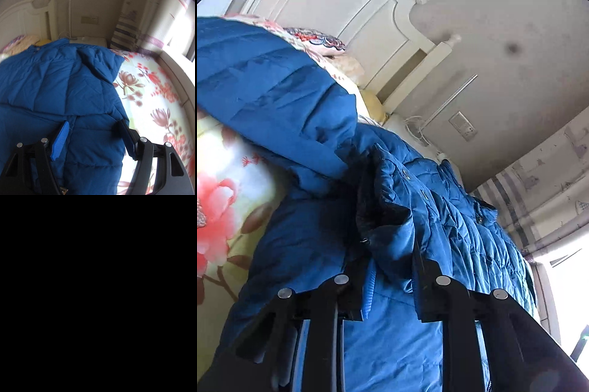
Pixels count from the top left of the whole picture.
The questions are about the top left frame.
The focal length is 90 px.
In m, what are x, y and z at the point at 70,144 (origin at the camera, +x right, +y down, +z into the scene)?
(-0.030, 0.054, 0.094)

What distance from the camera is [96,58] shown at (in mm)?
173

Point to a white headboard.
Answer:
[12,27]

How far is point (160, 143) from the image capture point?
0.117 m

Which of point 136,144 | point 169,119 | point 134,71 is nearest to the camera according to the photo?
point 136,144

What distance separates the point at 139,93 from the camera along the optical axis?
0.178 metres

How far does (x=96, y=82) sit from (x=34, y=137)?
121 mm

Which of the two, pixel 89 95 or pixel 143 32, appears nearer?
pixel 89 95

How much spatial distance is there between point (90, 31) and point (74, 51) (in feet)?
2.720

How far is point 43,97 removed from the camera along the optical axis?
12.1 centimetres

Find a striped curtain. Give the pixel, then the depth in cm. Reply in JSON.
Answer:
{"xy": [126, 34], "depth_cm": 52.5}

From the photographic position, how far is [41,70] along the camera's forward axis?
0.523 ft

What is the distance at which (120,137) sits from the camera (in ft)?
0.339

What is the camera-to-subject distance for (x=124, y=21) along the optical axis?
1.572 ft

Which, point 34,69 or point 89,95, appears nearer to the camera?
point 89,95

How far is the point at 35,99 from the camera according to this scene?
0.119 metres

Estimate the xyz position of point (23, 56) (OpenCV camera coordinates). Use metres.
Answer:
(-0.259, -0.146, 0.224)

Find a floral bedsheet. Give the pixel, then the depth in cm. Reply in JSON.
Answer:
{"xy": [159, 104], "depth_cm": 16.6}

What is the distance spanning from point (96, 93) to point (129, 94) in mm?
77

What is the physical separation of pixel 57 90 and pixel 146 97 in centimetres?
16.8
